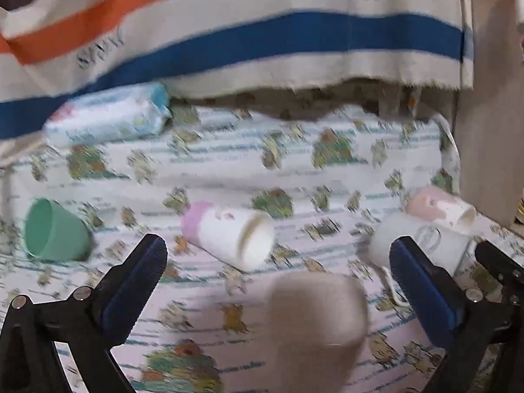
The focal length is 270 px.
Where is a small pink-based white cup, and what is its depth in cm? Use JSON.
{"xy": [221, 237], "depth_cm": 29.5}
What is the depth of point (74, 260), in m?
0.293
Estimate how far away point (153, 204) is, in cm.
37.5
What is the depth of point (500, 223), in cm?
36.5
